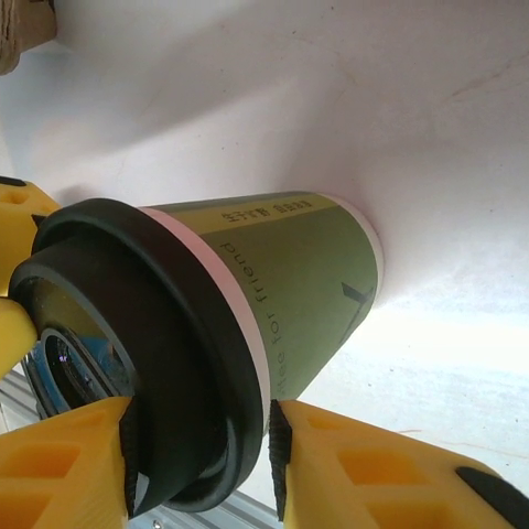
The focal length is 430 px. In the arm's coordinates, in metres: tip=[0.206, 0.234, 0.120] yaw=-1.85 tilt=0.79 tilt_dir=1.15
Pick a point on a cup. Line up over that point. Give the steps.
Cup: at (303, 276)
Spot straight below the gripper: (207, 419)
Gap right in the image ~ -0.007 m (measured in the arm's xy plane; from this camera angle, the point appears right of the landing spot)
Gap up in the image ~ 0.019 m
Image right, in the arm's axes = (cos(yaw), sin(yaw)) = (cos(-1.85), sin(-1.85)) = (-0.276, -0.961)
Image up, in the arm's axes = (-sin(yaw), cos(yaw)) = (0.961, -0.276)
Move = gap right * image right + gap up * image up = -0.007 * (-0.276, -0.961) + 0.019 * (0.961, -0.276) = (0.020, 0.001) m
Target = tip + move = (0.206, 0.234) + (0.020, 0.001) = (0.226, 0.235) m
Length of the move = sqrt(0.020**2 + 0.001**2) = 0.02002 m
Already lined up (within 0.02 m)? 0.02002 >= 0.02, so no
